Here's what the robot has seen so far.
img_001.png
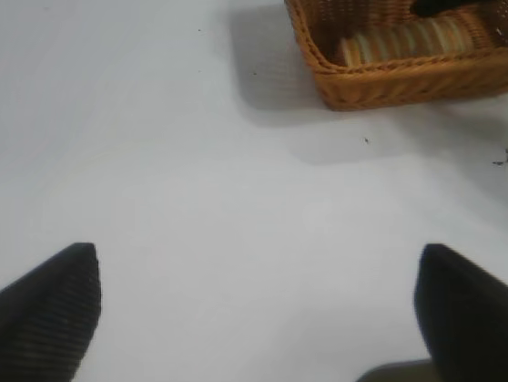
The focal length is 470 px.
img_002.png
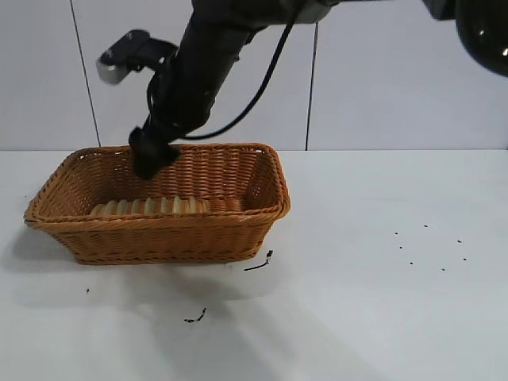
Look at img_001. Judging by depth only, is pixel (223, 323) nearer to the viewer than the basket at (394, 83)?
yep
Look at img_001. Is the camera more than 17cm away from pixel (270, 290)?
yep
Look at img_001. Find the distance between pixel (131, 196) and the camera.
39.7cm
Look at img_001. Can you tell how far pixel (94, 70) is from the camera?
48.4cm
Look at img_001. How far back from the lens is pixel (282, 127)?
43.3cm
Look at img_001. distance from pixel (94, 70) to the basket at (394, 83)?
29.9cm
